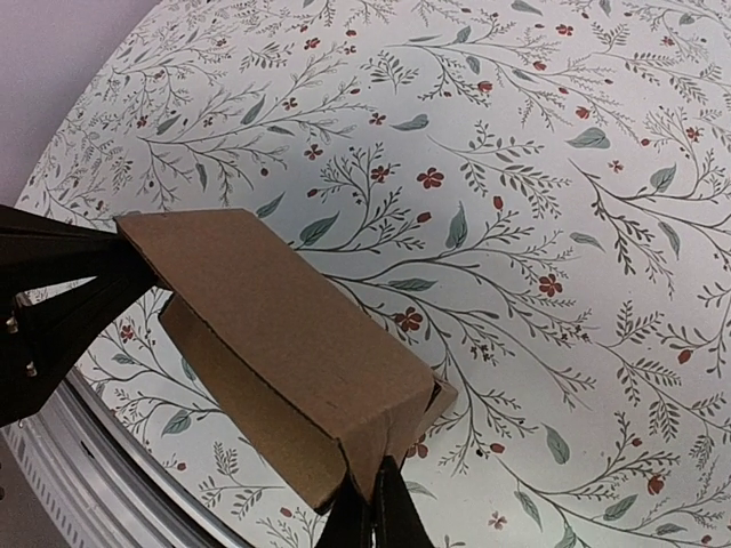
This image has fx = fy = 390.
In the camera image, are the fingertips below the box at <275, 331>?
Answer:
yes
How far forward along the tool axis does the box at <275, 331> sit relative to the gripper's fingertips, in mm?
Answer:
about 24mm
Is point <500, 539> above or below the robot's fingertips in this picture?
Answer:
below
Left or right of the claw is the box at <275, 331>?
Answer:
left
